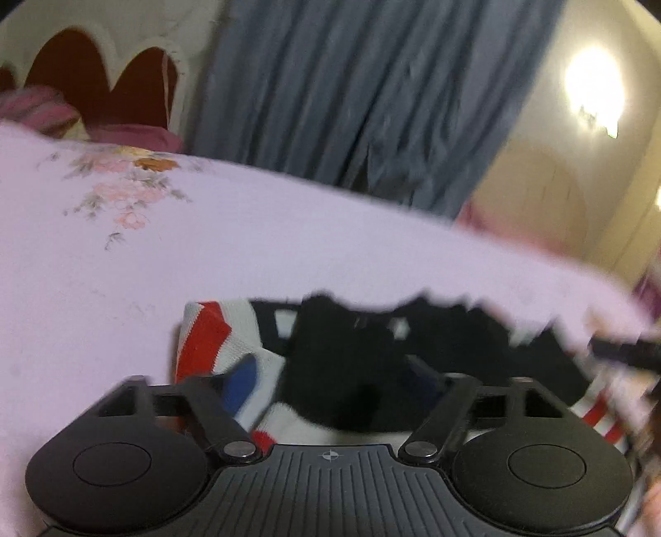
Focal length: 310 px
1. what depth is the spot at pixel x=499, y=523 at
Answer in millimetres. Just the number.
38
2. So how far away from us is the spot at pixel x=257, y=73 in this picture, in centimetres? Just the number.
104.9
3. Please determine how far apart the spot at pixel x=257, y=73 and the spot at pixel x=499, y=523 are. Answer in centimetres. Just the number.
141.7
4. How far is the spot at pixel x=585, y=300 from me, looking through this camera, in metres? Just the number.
0.500
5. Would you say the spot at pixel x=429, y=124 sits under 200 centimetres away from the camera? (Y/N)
Y
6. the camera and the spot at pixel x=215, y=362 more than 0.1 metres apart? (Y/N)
Y
